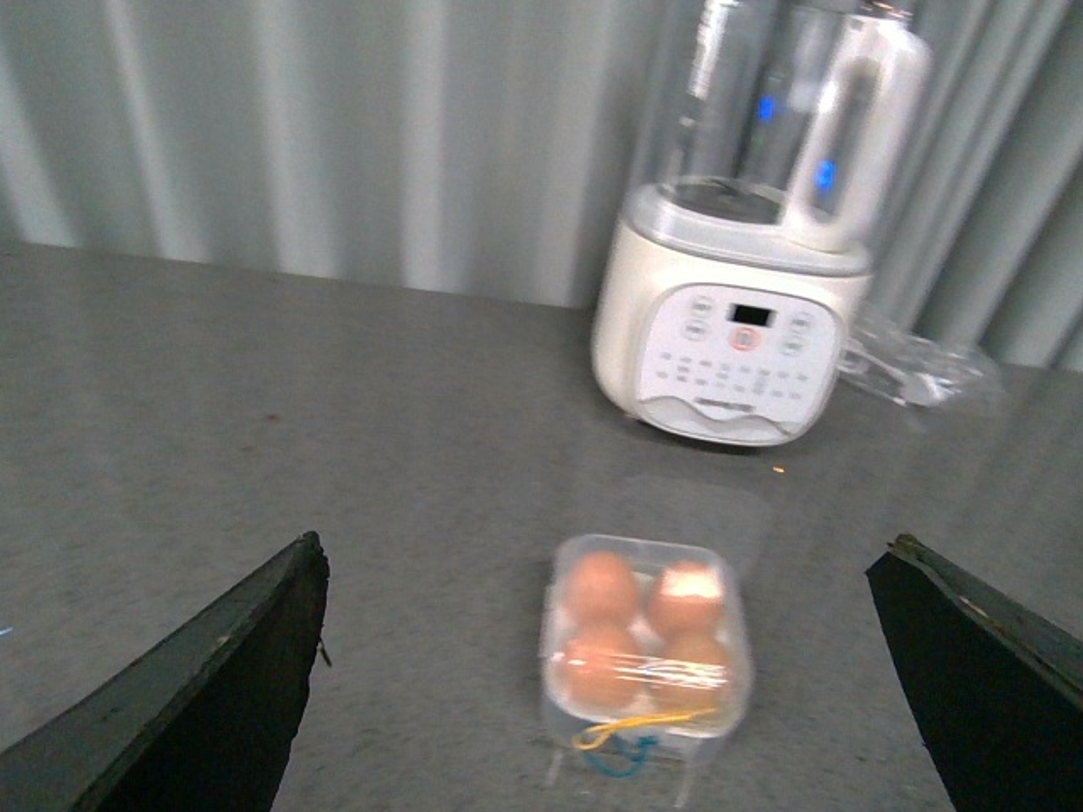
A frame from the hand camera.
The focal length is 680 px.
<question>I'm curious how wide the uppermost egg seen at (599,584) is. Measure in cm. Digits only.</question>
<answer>3.8</answer>
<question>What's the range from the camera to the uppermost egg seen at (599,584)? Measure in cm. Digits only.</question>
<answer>34.8</answer>
